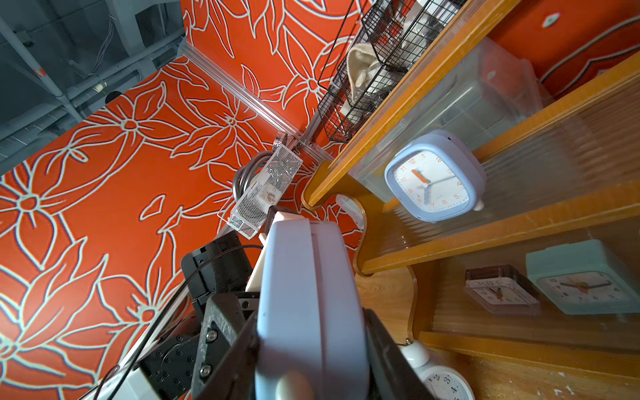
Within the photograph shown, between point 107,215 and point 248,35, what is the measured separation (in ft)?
2.035

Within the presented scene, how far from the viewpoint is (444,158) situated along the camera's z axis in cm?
22.4

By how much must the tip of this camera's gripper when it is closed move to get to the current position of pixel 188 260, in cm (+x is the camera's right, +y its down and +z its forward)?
(-15.2, 2.4, 17.7)

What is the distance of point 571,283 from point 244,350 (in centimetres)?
31.2

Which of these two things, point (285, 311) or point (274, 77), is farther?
point (274, 77)

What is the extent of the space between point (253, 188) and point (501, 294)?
20.80 inches

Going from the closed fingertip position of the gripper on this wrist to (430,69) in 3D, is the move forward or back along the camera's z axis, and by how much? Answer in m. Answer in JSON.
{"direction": "forward", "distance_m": 0.082}

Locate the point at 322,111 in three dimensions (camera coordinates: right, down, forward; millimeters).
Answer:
(28, -246, 704)

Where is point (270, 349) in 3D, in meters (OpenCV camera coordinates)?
(-0.013, 0.046, 0.071)

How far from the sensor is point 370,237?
41.0cm

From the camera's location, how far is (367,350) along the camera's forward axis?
7.5 centimetres

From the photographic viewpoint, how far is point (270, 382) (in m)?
0.068

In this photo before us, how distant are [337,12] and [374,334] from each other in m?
0.630

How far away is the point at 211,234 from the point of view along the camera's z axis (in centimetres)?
67.6

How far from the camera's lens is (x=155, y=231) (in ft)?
2.054

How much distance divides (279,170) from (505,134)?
20.19 inches

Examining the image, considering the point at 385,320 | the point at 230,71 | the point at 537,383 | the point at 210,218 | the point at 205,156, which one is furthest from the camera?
the point at 230,71

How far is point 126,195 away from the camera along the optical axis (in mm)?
626

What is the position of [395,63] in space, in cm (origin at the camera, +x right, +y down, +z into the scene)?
(14.1, -21.0, 38.4)

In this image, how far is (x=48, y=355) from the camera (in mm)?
488

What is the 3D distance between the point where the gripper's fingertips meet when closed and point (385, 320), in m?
0.488

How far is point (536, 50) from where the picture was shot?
401mm

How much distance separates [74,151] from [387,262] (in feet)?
2.761

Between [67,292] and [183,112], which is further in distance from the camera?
[183,112]

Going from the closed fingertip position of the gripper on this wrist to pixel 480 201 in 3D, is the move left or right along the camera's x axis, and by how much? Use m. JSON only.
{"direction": "right", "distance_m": 0.174}

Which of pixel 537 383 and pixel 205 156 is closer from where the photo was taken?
pixel 537 383

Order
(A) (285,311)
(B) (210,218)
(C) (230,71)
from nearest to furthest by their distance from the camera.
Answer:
1. (A) (285,311)
2. (B) (210,218)
3. (C) (230,71)
